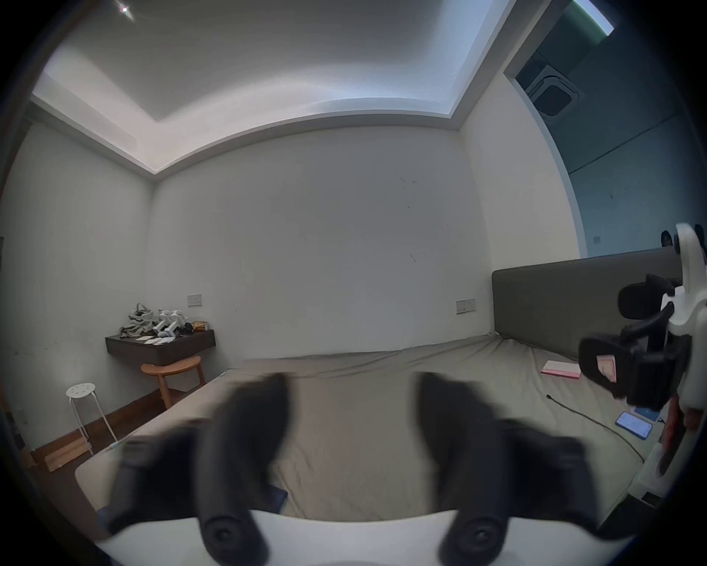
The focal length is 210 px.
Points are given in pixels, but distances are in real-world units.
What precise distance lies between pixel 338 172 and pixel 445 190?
860 millimetres

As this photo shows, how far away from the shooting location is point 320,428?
62.5cm

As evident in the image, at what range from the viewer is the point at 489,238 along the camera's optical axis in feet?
4.723

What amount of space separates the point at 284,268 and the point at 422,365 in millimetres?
1123

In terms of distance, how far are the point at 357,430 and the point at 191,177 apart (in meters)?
2.382

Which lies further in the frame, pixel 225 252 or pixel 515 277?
pixel 225 252

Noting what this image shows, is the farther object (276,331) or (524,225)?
(276,331)

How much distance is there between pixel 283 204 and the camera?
1467 millimetres

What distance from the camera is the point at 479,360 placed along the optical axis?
996 mm

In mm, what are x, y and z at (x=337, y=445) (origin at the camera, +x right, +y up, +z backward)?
(-50, -506, -528)

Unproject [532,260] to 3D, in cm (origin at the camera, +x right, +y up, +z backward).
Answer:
(113.0, 15.0, -100.4)

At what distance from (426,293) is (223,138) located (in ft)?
7.149

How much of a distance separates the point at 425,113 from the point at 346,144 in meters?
0.764

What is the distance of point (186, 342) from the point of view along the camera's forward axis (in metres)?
1.112

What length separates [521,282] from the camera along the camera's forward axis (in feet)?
3.501

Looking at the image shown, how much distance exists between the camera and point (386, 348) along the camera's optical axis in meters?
1.442

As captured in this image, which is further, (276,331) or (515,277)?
(276,331)

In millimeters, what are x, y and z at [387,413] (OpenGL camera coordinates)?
(127, -488, -682)

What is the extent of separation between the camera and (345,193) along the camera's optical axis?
1.469 meters

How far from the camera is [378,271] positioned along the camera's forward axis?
1.456m
